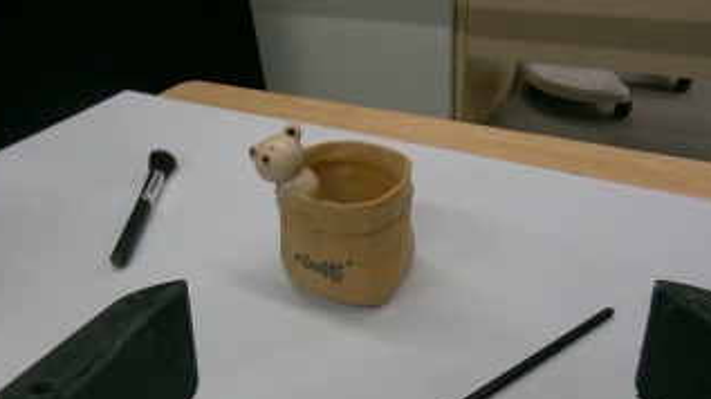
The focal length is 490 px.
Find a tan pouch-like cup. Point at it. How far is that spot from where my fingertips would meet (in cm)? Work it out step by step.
Where the fingertips would meet: pixel (409, 297), depth ≈ 11.2 cm
Tan pouch-like cup: pixel (346, 240), depth ≈ 26.3 cm
Ahead = object depth − fingertip depth = 26.3 − 11.2 = 15.1 cm
Right of the fingertips ≈ -2.2 cm
Down from the fingertips ≈ -2.1 cm
Total distance = √(ahead² + right² + down²) = √(15.1² + (-2.2)² + (-2.1)²) = 15.4 cm
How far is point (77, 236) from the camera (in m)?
0.384
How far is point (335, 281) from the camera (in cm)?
28.4
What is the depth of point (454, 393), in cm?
24.8
